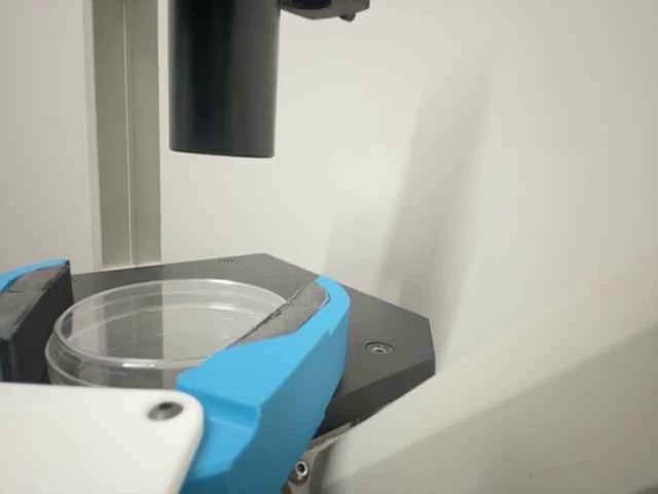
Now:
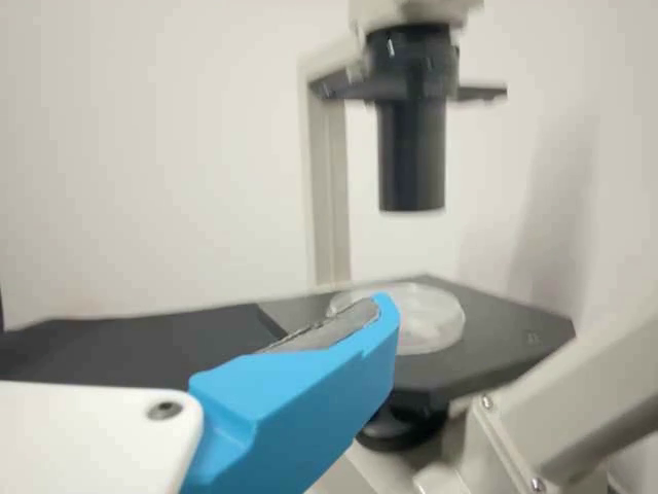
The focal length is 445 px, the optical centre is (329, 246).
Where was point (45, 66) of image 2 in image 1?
out of view
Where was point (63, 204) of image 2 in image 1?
out of view
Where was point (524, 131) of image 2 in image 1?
[424, 22]
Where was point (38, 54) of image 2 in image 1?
out of view
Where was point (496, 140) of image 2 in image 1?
[390, 33]
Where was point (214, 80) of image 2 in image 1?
out of view
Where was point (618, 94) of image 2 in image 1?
out of view
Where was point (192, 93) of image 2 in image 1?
out of view
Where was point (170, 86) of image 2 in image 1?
out of view
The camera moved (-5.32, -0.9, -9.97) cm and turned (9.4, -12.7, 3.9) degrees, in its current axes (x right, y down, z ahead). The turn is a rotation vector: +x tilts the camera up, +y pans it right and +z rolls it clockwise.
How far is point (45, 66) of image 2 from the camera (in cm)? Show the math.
Match in image 1: out of view, so can't triangulate
Estimated depth ≈ 86.4 cm
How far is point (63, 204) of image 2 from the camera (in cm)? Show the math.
Match in image 1: out of view, so can't triangulate
Estimated depth ≈ 92.5 cm
